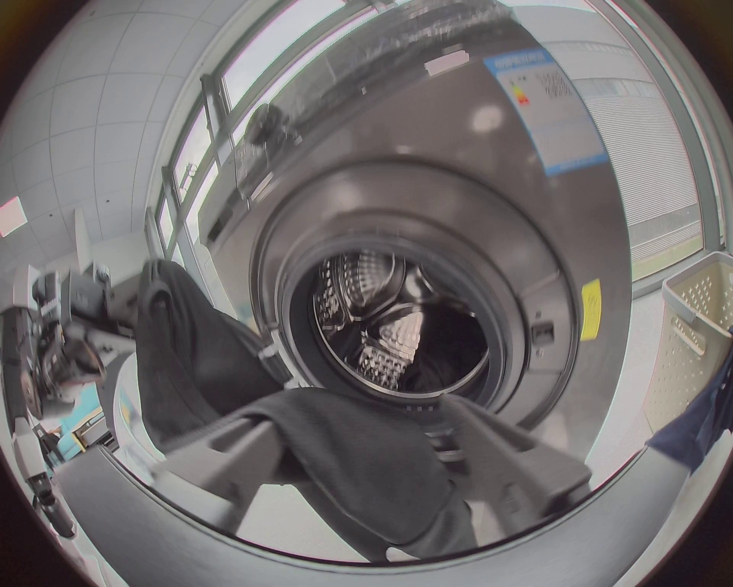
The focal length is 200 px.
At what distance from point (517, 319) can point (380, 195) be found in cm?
17.3

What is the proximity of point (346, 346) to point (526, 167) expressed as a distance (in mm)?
509

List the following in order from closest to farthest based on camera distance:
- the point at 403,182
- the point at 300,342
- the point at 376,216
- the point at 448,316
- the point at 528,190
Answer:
the point at 528,190 < the point at 403,182 < the point at 376,216 < the point at 300,342 < the point at 448,316

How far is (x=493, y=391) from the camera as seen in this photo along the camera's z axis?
0.188m

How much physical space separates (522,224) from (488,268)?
0.157ft

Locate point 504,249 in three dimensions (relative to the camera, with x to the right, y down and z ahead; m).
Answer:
(0.115, -0.036, 0.144)

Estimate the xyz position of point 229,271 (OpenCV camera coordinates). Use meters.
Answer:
(-0.261, -0.039, 0.329)

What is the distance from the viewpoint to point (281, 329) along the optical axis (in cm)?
32.2

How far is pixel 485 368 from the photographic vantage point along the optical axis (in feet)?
0.800

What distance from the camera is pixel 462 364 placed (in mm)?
392

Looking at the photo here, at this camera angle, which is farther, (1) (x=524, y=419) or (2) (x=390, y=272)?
(2) (x=390, y=272)

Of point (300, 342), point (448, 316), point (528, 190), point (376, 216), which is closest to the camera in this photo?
point (528, 190)

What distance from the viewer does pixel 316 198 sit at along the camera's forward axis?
204 mm

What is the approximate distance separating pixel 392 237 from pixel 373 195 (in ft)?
0.146

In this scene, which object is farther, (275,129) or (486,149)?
(275,129)

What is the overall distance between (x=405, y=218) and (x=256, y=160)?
0.202m

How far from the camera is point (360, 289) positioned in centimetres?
58.8

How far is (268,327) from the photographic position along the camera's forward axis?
344mm

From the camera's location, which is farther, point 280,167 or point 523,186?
point 280,167

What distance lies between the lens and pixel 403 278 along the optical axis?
0.492 meters

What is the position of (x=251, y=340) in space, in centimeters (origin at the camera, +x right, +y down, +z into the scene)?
(-20.2, 8.2, 30.8)

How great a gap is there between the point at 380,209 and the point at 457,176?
76 millimetres

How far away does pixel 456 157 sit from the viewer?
0.129m
